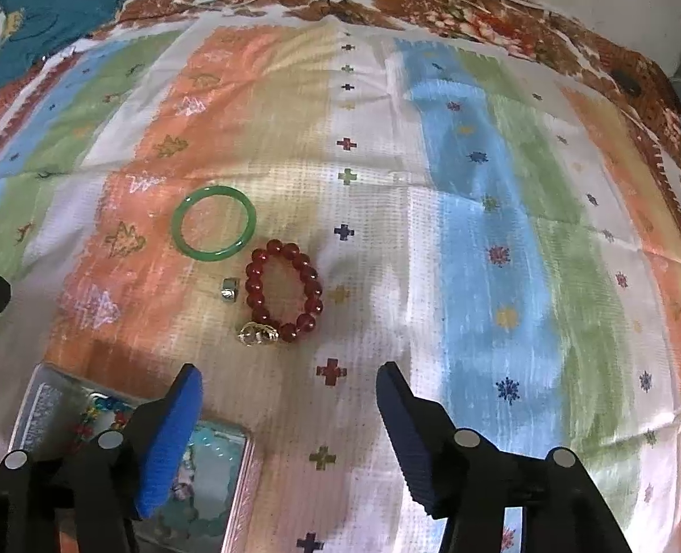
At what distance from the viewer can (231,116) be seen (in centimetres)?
35.1

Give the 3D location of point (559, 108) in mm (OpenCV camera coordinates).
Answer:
(387, -287, 464)

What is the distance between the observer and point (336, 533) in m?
0.17

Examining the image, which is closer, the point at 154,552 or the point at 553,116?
the point at 154,552

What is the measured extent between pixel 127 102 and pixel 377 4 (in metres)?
0.54

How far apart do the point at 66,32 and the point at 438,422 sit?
972mm

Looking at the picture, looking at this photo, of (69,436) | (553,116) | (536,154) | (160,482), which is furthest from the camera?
(553,116)

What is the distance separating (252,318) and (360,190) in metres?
0.14

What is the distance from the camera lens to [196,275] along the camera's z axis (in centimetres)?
25.7

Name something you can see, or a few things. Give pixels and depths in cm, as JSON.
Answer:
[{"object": "striped bedspread", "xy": [467, 199], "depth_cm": 31.3}]

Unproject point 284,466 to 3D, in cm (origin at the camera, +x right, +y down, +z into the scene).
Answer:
(-3.2, 11.9, 19.3)

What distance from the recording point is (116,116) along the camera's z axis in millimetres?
342

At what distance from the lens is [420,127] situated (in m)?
0.36

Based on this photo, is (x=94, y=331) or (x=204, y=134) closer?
(x=94, y=331)

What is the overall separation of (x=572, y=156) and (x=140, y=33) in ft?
2.57

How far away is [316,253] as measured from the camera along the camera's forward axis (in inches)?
10.77

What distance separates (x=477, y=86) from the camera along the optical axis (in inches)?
17.35

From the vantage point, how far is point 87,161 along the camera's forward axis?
302 mm
